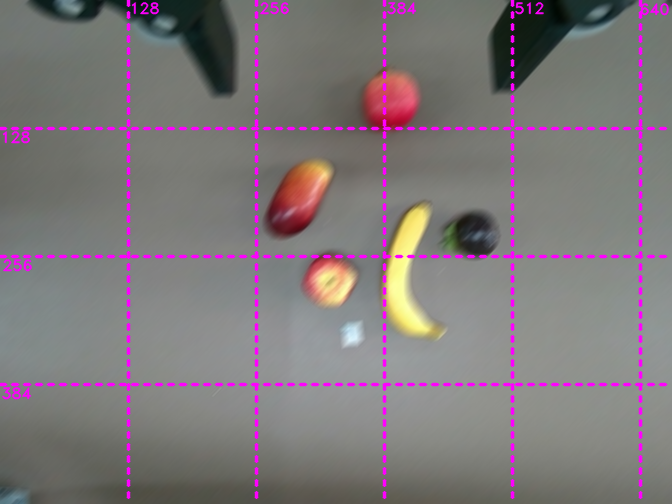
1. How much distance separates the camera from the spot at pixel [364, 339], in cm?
63.4 cm
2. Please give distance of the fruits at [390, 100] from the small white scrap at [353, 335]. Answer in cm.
33.4 cm
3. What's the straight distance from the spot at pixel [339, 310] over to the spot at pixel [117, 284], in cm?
33.9 cm
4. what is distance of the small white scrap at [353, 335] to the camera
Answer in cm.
63.5 cm
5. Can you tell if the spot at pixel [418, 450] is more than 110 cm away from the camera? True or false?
false
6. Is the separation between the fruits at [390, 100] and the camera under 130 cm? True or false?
true
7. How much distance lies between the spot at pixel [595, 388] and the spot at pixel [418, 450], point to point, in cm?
26.5 cm
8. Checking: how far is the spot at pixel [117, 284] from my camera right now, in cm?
65.5 cm
